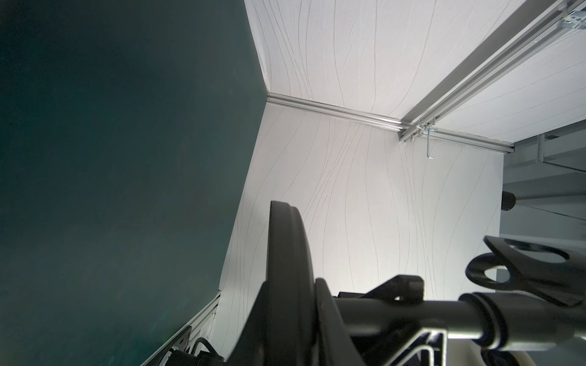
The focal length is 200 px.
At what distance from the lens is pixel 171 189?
0.345 meters

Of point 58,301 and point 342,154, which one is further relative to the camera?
point 342,154

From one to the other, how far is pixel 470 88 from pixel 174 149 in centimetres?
64.7

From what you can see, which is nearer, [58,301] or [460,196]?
[58,301]

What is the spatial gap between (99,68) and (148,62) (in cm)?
6.2

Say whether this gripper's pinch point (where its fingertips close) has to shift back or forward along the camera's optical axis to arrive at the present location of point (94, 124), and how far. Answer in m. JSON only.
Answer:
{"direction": "forward", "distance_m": 0.111}

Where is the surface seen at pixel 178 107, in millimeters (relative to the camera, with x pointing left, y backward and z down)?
(175, -319, -104)

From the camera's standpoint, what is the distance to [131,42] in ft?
0.736

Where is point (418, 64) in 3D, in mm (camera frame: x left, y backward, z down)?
(-325, -521, -274)

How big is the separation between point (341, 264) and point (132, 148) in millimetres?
681

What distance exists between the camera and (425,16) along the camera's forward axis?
1.349 feet

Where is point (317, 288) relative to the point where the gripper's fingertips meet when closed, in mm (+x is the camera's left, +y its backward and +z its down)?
(-11, 11, -8)

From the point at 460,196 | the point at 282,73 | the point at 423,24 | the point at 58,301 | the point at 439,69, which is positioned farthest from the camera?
the point at 460,196

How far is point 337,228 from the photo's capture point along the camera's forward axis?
0.744 meters

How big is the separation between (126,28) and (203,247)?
1.411ft

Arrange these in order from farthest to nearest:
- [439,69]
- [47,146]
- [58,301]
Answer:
[439,69] → [58,301] → [47,146]

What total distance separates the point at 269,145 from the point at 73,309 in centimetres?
64.1

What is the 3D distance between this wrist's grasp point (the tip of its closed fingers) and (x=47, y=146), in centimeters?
23.2

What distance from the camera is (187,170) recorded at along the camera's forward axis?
0.380 m

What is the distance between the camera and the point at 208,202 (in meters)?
0.492

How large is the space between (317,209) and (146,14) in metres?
0.651

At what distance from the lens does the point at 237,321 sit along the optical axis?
0.700 m

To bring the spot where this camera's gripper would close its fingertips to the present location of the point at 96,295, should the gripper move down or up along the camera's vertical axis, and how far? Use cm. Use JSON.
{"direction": "down", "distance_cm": 8.3}

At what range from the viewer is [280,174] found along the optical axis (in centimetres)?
77.6

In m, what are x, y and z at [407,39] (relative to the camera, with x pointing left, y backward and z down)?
(-0.267, -0.467, -0.297)

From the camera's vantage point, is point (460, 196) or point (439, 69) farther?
point (460, 196)

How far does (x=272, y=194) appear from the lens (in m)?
0.767
